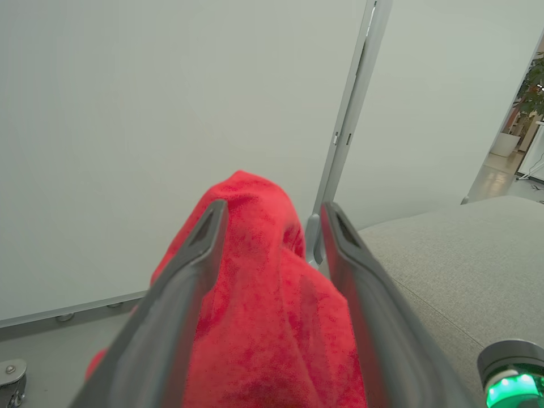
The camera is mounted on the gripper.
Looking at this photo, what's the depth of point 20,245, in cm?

47.4 centimetres

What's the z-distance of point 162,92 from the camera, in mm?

483 millimetres

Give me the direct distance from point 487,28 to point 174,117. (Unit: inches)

40.3 inches

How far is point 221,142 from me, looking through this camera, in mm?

591 millimetres

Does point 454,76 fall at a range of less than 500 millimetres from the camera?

no

